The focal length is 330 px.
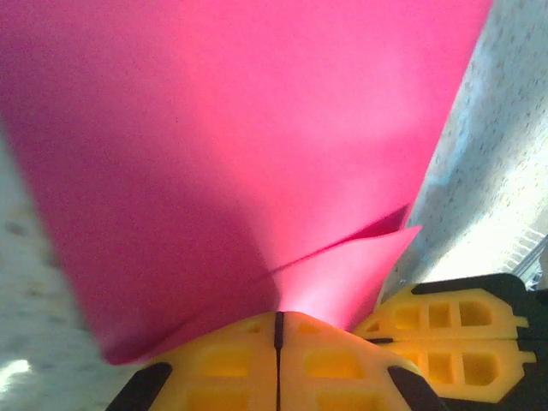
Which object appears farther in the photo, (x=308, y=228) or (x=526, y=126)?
(x=526, y=126)

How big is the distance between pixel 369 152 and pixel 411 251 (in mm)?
77

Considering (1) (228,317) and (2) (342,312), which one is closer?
(1) (228,317)

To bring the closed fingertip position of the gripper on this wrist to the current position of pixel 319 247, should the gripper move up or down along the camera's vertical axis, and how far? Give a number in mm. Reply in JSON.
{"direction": "up", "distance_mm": 24}

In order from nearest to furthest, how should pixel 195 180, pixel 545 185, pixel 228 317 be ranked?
pixel 195 180 < pixel 228 317 < pixel 545 185

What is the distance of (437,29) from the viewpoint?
0.241ft

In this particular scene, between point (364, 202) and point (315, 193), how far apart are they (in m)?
0.02

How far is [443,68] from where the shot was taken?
0.08 meters

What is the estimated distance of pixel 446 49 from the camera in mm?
79

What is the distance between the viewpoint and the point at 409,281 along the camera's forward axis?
0.516ft

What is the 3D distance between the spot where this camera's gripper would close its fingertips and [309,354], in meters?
0.03

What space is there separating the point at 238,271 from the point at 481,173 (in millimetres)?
133

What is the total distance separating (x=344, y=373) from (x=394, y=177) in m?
0.05

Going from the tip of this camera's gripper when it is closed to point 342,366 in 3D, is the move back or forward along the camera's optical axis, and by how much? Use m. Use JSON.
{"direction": "back", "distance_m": 0.025}

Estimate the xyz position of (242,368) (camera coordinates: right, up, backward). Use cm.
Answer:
(-0.6, -3.4, -6.9)

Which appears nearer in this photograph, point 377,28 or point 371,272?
point 377,28

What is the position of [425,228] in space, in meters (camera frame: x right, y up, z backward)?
(0.063, -0.010, -0.138)

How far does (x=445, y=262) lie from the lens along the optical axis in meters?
0.18

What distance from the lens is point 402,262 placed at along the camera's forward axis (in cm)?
14.0

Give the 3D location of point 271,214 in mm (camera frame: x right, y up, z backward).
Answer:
(0, -2, -68)

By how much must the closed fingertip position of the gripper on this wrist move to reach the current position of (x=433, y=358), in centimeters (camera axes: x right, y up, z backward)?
(5.4, -1.9, -2.1)

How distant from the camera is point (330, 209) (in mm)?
79

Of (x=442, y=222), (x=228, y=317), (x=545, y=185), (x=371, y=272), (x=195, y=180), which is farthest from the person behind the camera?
(x=545, y=185)

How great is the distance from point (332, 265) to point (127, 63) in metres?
0.07

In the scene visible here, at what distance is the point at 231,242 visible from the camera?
0.07 meters

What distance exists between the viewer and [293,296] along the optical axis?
0.294 feet

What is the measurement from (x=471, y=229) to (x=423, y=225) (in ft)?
0.23
